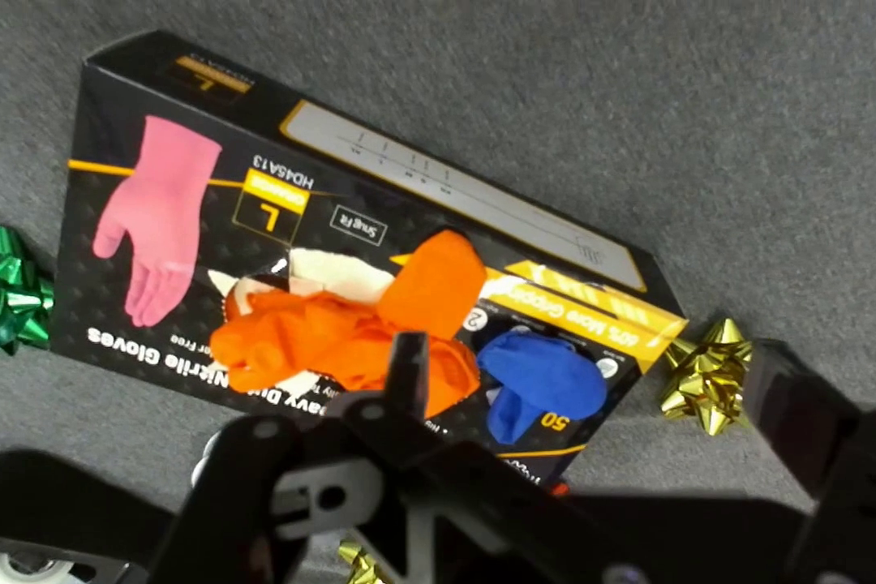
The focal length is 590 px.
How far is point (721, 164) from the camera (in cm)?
27.3
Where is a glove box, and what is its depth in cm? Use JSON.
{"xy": [353, 223], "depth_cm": 22.3}
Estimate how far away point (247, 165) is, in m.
0.211
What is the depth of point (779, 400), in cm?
14.4
